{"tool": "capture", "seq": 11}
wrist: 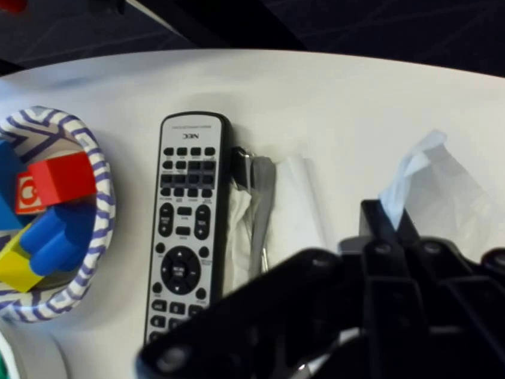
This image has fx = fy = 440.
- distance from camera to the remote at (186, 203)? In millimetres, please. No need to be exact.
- Approx. 278 millimeters.
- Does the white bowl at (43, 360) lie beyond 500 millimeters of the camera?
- No.
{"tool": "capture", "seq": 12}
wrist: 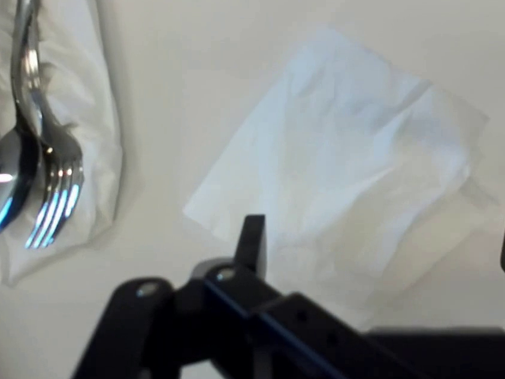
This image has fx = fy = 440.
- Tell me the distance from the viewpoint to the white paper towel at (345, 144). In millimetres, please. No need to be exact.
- Approx. 195 millimeters.
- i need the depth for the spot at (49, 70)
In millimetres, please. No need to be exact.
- Approx. 237 millimeters.
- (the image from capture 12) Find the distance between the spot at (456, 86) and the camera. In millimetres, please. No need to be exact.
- Approx. 176 millimeters.
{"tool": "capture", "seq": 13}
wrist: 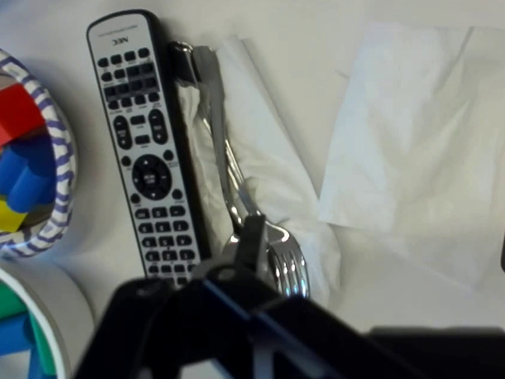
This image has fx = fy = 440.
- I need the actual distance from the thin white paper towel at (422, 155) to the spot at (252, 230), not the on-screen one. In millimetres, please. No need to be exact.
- Approx. 129 millimeters.
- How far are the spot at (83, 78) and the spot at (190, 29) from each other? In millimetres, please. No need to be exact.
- Approx. 91 millimeters.
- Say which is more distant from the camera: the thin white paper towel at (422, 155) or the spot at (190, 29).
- The spot at (190, 29).
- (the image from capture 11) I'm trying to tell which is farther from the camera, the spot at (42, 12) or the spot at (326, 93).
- The spot at (42, 12).
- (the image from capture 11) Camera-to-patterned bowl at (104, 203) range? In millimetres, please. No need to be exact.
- Approx. 289 millimeters.
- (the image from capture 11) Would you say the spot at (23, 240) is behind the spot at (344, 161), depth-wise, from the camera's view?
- Yes.
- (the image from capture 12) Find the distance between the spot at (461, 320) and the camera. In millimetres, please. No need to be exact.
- Approx. 189 millimeters.
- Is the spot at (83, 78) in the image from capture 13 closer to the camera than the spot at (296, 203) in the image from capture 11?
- No.
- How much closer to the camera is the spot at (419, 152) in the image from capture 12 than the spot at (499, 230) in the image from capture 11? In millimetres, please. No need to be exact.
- 28 millimeters.
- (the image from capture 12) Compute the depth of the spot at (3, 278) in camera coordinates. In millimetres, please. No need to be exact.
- Approx. 276 millimeters.
